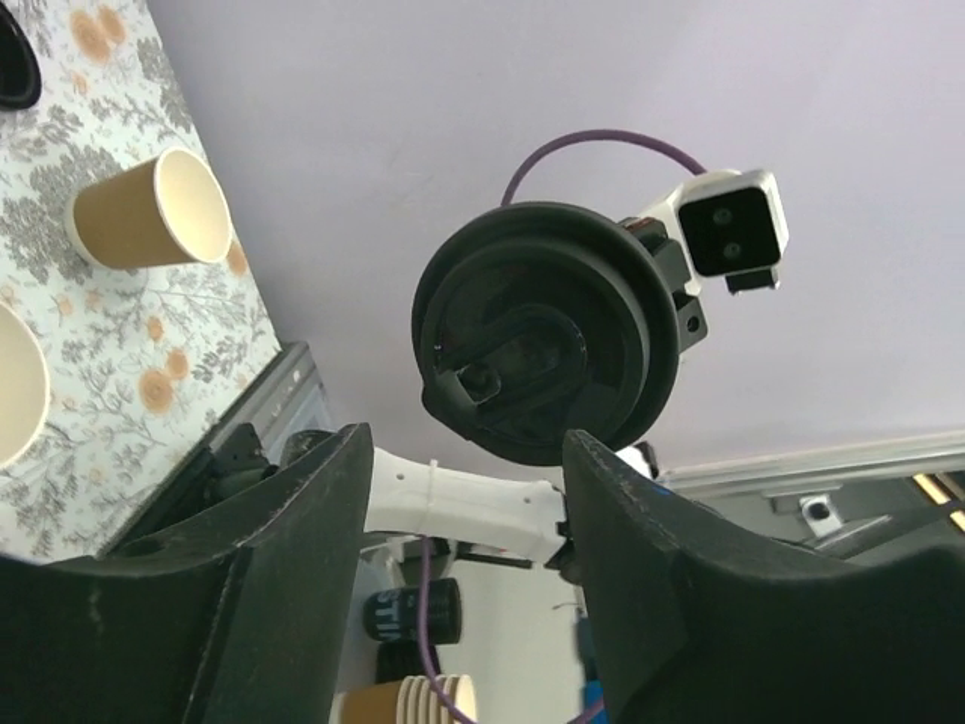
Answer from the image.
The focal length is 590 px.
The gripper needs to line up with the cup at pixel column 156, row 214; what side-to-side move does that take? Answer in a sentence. I need to move sideways to line up with the cup at pixel column 156, row 214, and the move is 219 mm to the left.
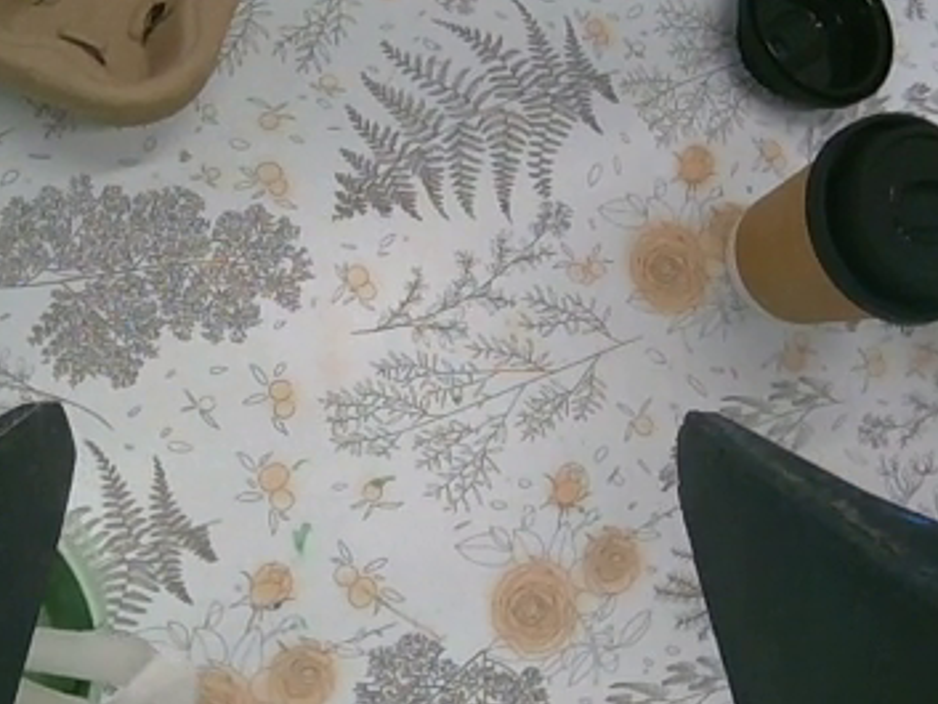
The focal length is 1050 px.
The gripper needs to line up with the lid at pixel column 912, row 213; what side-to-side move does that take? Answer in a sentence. I need to move sideways to line up with the lid at pixel column 912, row 213, and the move is 213 mm to the right.
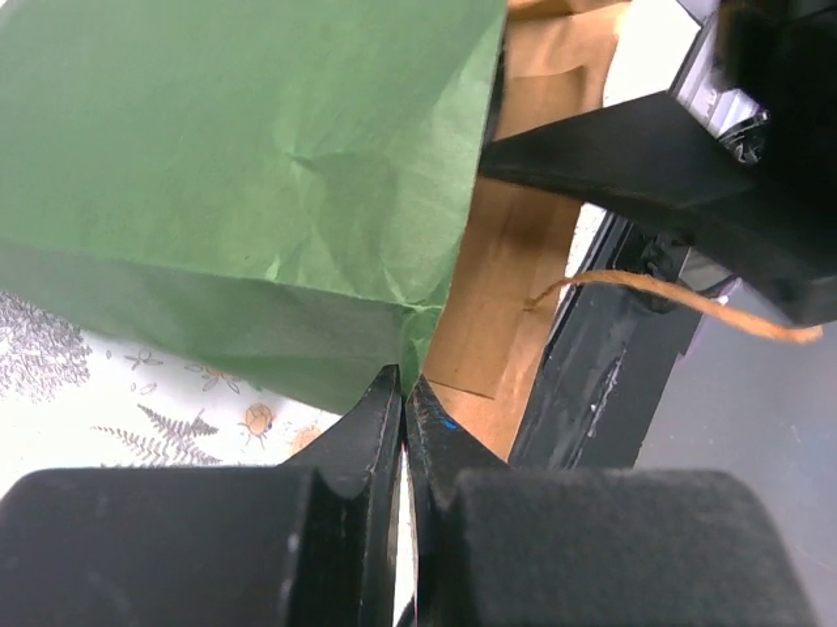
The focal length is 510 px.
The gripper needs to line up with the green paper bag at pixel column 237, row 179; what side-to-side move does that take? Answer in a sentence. I need to move sideways to line up with the green paper bag at pixel column 237, row 179, and the move is 42 mm to the left.
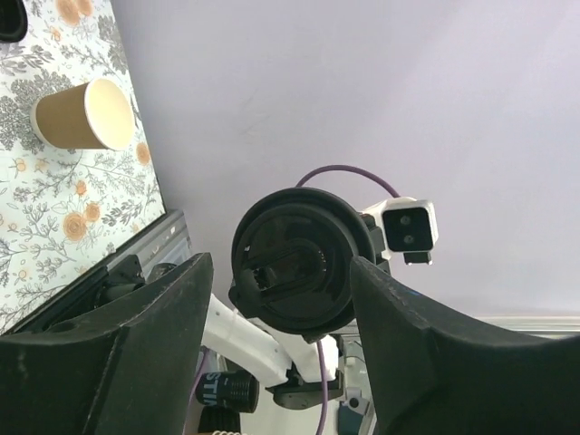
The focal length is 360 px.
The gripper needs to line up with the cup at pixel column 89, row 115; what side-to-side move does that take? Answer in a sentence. I need to move sideways to line up with the cup at pixel column 89, row 115, and the move is 216 mm to the left.
